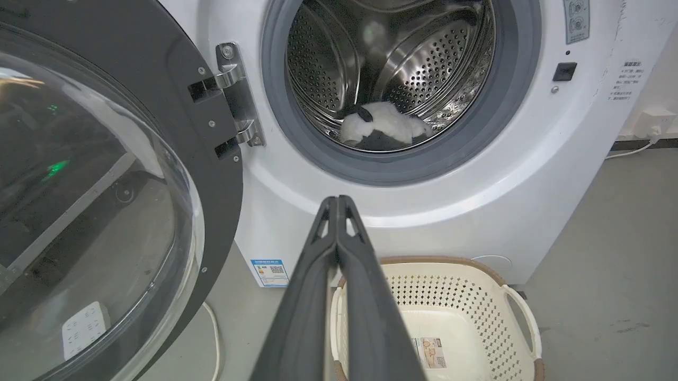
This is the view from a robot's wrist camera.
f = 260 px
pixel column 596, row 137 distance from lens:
13.0 inches
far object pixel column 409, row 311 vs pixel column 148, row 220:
Pixel column 409, row 311
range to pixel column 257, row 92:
13.7 inches
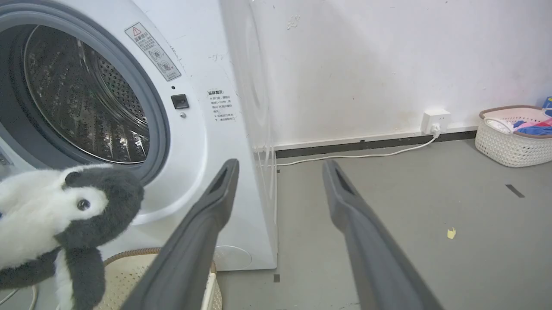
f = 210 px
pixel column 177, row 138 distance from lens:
14.0 inches
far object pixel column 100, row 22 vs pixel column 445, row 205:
Pixel column 445, row 205
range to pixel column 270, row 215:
19.9 inches
